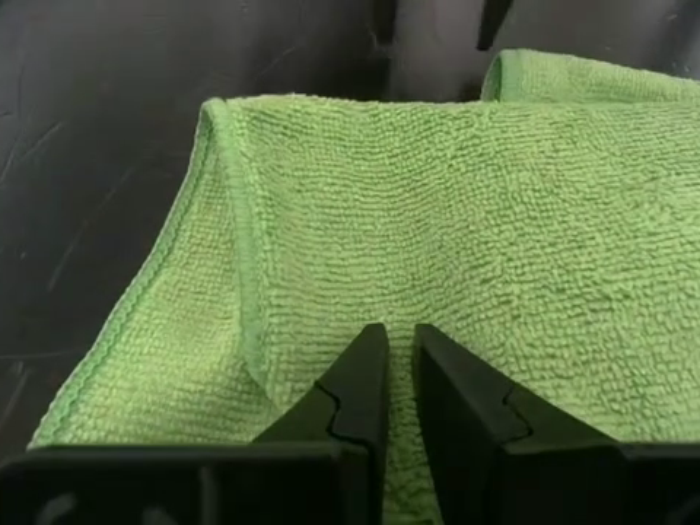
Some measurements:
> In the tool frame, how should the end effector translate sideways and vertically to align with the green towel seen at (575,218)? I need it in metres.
Right: 0.049m, then up: 0.025m.
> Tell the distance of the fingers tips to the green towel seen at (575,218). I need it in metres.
About 0.061m.
